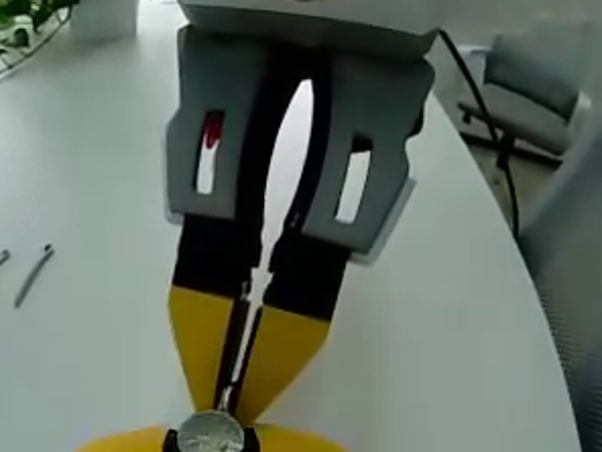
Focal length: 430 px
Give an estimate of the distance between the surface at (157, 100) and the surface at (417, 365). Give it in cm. 39.3 centimeters
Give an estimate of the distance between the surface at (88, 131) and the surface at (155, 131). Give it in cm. 6.9 centimeters
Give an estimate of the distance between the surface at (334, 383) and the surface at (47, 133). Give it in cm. 36.3 centimeters
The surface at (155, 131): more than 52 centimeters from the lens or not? No
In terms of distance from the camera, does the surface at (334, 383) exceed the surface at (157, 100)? No
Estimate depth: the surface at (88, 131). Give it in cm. 38.3 centimeters
